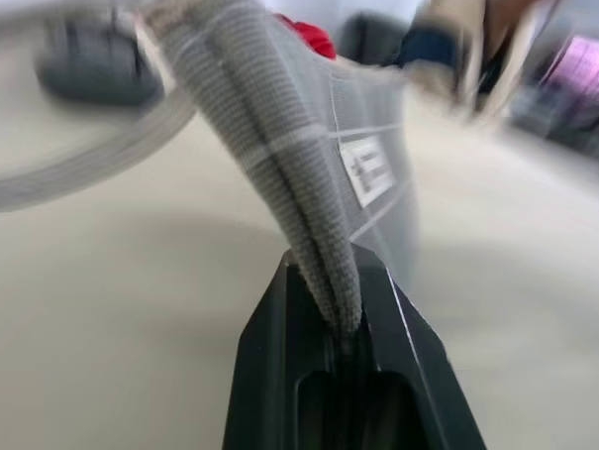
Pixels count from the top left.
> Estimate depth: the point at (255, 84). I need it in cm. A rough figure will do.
6 cm.
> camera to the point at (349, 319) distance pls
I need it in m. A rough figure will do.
0.06 m.
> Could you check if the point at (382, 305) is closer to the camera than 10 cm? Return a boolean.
True
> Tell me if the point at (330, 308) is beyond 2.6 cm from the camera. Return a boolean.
True
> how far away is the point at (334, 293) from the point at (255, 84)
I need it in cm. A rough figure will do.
3 cm.
